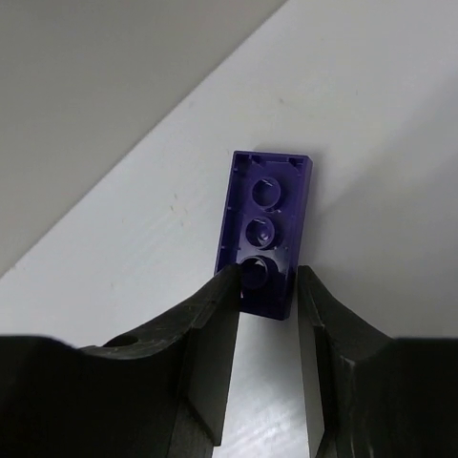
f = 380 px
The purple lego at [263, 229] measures 3.2 centimetres across.
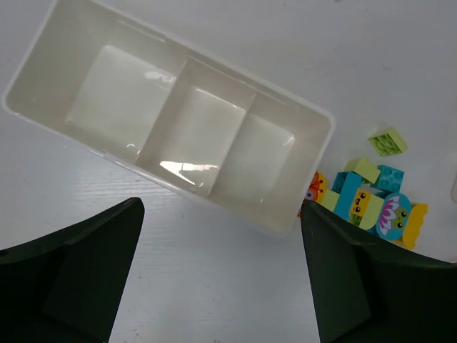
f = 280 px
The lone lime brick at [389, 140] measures 3.9 centimetres across.
